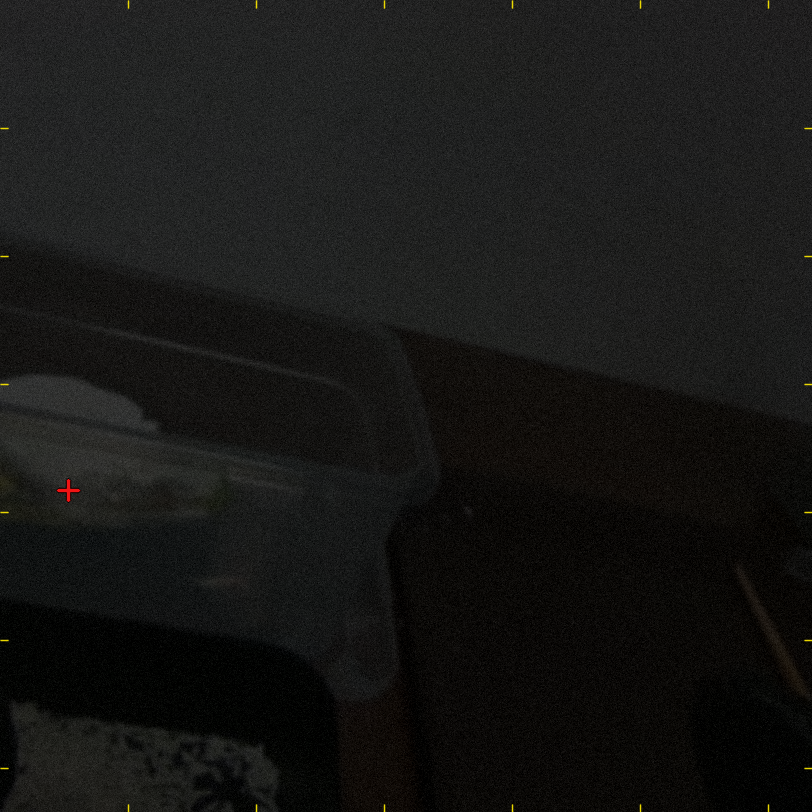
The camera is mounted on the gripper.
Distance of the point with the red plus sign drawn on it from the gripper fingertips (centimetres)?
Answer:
Roughly 17.1 cm.
